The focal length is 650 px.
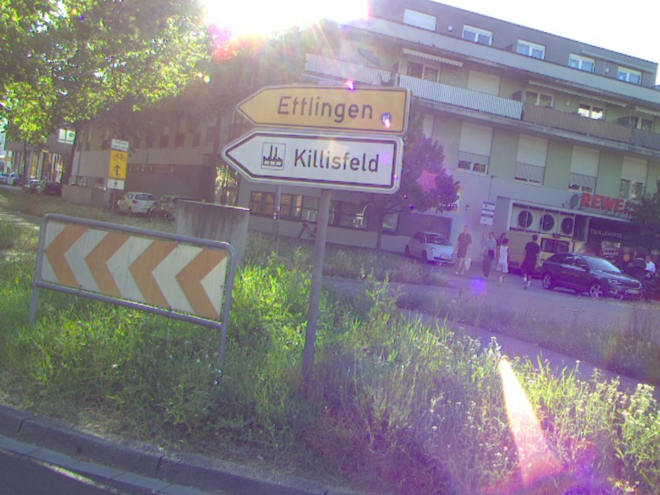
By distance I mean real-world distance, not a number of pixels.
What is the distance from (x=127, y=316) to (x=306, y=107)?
30.6 m

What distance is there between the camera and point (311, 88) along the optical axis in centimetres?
2962

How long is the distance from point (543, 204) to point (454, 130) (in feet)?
23.7

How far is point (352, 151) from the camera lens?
4.81 metres

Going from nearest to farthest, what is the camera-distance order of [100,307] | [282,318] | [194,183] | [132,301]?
1. [132,301]
2. [100,307]
3. [282,318]
4. [194,183]

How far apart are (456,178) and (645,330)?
27960 millimetres

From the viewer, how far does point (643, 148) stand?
124 ft

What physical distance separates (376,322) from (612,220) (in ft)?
116

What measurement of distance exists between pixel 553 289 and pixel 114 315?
19312 millimetres

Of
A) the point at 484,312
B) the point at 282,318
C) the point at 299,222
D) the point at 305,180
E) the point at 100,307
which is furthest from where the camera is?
the point at 299,222

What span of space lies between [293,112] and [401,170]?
33879mm

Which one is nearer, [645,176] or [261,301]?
[261,301]

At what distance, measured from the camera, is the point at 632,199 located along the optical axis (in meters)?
36.6

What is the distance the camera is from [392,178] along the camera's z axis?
15.4 feet

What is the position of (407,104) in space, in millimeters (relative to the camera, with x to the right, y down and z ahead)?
(3780, -6649, 31081)

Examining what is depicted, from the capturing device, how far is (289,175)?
198 inches

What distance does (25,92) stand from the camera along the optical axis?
5550 centimetres

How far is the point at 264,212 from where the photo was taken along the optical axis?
129 ft

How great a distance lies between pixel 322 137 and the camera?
194 inches

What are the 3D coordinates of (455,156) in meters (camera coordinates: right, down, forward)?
(7.26, -5.06, 37.03)

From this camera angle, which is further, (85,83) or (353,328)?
(85,83)

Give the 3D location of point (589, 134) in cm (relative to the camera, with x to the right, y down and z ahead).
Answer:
(1546, -653, 3707)

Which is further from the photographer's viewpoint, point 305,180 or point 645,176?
point 645,176
